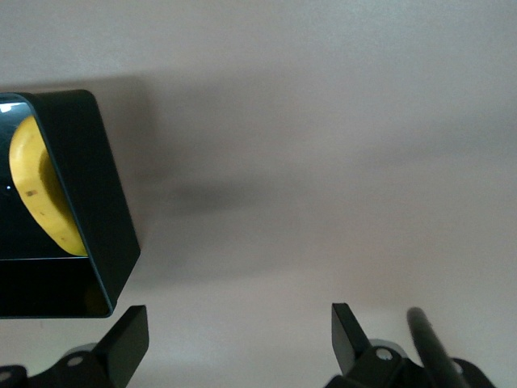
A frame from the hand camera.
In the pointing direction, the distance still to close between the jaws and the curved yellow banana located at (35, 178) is 13.4 cm.
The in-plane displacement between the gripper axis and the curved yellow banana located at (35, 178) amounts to 19.8 cm to the left and 6.1 cm up.
